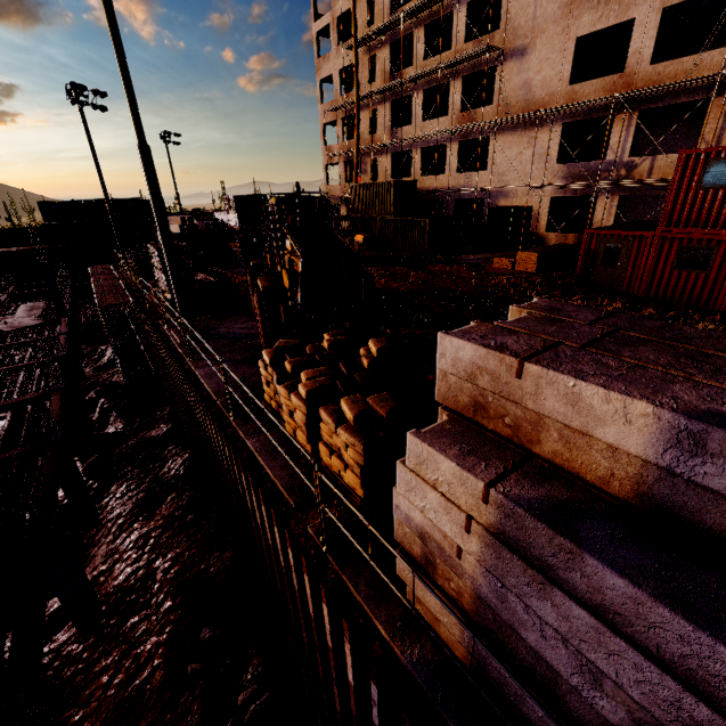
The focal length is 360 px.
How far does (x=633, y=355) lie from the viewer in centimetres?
285

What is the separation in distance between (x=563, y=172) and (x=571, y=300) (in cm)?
1266

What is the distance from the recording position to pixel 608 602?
211cm

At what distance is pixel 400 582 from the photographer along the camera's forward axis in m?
4.31

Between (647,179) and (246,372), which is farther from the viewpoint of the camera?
(647,179)

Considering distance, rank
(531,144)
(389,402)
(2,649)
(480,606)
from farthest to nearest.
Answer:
(531,144) > (2,649) > (389,402) > (480,606)

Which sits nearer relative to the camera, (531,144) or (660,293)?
(660,293)

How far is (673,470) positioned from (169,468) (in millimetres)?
17995

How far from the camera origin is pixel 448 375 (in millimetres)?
3548

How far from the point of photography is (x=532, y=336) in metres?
3.28

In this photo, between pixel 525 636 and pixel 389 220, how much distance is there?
29.2m

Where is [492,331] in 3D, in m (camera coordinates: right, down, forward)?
(1.23, -0.30, 3.45)

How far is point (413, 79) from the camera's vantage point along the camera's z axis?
28.6m

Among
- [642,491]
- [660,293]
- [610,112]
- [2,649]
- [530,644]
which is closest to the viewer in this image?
[642,491]

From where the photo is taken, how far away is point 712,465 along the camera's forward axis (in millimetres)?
2025

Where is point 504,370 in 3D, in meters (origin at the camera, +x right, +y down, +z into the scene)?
(1.15, 0.07, 2.98)

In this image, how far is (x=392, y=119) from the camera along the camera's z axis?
32905 mm

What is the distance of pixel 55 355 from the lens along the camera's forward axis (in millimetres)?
20376

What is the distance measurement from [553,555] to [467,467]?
774 mm

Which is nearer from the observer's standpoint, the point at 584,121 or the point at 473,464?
the point at 473,464

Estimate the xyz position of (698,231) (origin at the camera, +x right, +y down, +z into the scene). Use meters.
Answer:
(11.47, -4.48, 12.52)

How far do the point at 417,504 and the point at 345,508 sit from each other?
2241 millimetres

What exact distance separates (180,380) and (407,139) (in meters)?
27.7
